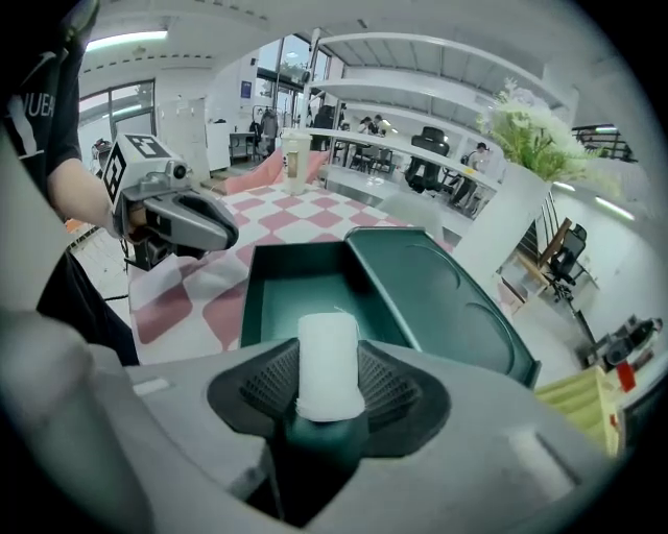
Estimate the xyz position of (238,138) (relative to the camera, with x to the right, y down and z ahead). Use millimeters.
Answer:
(-2334, -3159, 2983)

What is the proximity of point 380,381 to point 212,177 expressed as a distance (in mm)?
4024

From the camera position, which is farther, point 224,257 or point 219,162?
point 219,162

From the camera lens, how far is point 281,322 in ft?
0.549

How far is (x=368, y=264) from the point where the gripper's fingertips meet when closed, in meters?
0.088

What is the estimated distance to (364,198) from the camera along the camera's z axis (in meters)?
1.194

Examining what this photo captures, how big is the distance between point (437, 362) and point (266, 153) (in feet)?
18.081

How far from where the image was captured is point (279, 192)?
0.477 meters

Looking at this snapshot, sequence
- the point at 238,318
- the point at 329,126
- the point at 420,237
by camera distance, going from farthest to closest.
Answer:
1. the point at 329,126
2. the point at 420,237
3. the point at 238,318

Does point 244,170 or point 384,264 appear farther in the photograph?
point 244,170

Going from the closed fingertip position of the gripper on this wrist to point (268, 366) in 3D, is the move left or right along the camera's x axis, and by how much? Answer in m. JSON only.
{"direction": "left", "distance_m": 0.027}

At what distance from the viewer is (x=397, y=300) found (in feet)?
0.426

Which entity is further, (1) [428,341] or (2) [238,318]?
(2) [238,318]

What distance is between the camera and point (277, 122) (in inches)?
140.45

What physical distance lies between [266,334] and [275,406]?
8.8 cm

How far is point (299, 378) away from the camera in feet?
0.339

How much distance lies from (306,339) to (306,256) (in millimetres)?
113

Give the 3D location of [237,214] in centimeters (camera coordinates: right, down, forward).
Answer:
(-22.8, -12.0, 34.1)

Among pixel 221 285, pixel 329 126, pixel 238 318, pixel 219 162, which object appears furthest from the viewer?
pixel 219 162

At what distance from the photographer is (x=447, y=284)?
152 millimetres

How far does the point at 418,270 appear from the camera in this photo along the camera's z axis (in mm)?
163

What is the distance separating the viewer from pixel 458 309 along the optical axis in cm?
12.8

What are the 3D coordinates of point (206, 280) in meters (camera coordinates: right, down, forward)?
(-0.181, 0.023, 0.192)

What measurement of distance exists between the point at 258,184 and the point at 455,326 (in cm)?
159.6

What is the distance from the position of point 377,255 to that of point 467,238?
0.217m

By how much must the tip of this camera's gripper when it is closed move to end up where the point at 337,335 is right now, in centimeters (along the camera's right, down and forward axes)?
(1.1, -0.4, -0.4)

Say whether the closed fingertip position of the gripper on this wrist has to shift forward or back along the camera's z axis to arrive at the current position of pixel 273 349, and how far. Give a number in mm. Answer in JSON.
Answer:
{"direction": "back", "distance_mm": 23}
